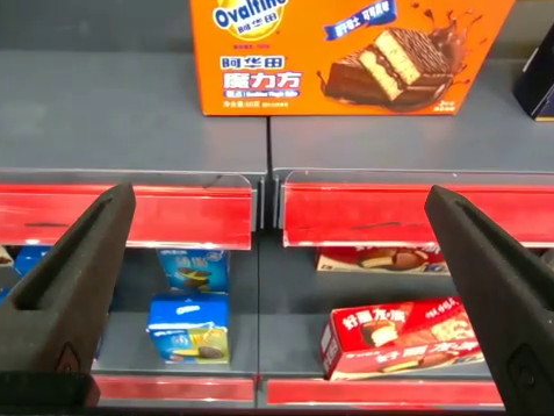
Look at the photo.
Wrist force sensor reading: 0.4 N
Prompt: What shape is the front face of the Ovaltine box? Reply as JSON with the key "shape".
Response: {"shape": "rectangle"}

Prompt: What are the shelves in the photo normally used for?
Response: Holding and displaying products

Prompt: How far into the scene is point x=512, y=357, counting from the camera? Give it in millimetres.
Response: 84 mm.

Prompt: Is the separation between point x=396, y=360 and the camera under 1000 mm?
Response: Yes.

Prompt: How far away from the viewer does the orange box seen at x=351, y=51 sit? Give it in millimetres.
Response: 234 mm.

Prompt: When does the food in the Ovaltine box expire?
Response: I can't tell the expiry date from this photo.

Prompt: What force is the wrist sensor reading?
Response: The wrist force sensor reads 0.4 N.

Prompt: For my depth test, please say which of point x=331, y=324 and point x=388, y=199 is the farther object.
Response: Point x=331, y=324.

